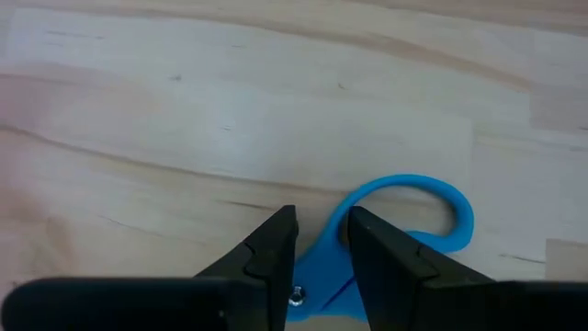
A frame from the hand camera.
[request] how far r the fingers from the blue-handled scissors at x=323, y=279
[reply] 2.1 cm
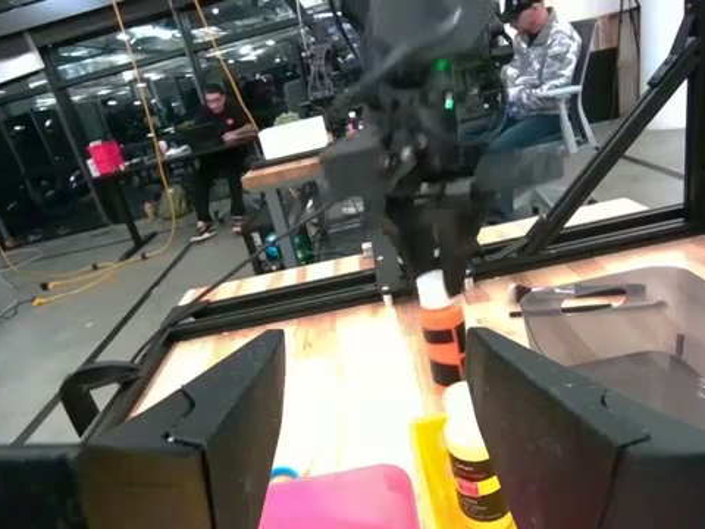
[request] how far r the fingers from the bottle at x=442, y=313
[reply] 25.8 cm
